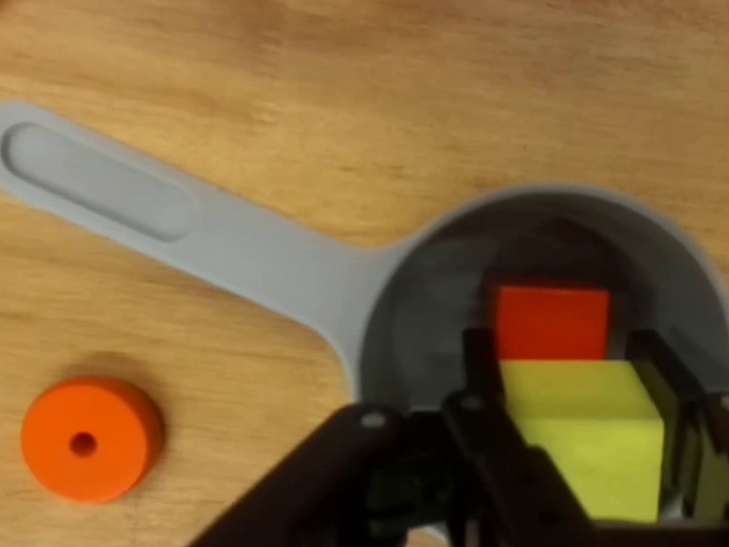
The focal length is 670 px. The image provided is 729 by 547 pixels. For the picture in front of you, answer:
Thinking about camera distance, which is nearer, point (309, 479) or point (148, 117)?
point (309, 479)

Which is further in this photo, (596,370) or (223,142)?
(223,142)

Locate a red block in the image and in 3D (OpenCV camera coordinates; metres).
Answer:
[553, 324], at (0.048, 0.013, 0.165)

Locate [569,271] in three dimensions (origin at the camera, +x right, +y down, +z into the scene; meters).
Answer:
(0.060, -0.001, 0.193)

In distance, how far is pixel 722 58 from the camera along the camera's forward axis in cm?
18.5

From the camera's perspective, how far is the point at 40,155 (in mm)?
199

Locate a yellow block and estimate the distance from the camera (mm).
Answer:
(590, 430), 135 mm

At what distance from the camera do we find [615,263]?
0.192 meters

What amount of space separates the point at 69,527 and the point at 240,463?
0.182 ft

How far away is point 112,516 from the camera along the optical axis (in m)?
0.212

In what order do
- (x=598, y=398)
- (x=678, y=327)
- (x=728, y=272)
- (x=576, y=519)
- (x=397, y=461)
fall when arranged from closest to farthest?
(x=576, y=519) → (x=397, y=461) → (x=598, y=398) → (x=678, y=327) → (x=728, y=272)

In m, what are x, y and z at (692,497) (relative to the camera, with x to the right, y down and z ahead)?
(0.064, 0.044, 0.123)

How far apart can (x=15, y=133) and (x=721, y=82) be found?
0.200 m

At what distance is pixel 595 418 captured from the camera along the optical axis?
135 mm

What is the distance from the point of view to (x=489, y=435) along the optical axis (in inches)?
4.37

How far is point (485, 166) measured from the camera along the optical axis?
193 millimetres

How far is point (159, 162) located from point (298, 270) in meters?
0.049

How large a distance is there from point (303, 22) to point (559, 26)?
0.072m

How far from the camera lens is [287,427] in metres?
0.206
